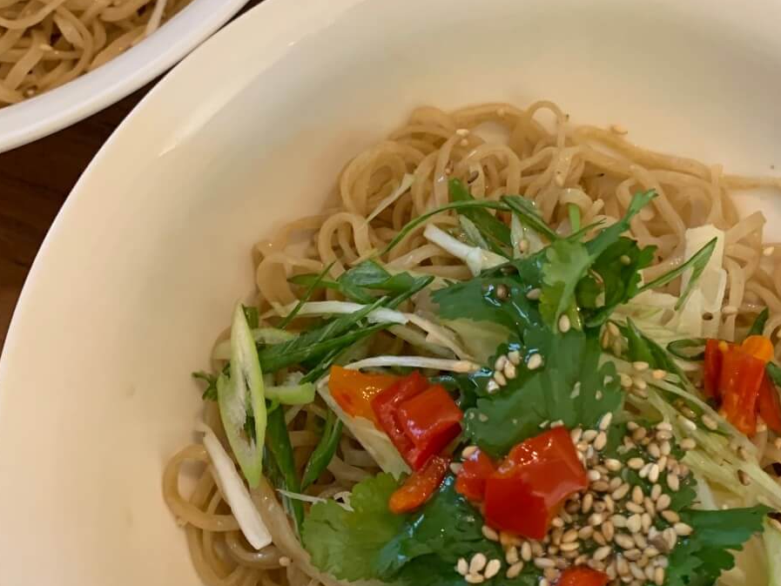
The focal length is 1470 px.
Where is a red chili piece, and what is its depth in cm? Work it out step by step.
Position in the image: (535, 484)
Opposite edges: (497, 528), (571, 438)
Size in the image = √((571 − 497)² + (528 − 438)²) = 117 px
Actual size ≈ 2.2 cm
Distance from the camera = focal length × actual size ÷ size in the image = 1470 × 2.2 ÷ 117 = 27.6 cm
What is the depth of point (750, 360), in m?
0.307
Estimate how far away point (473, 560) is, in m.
0.271
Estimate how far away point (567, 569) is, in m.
0.273
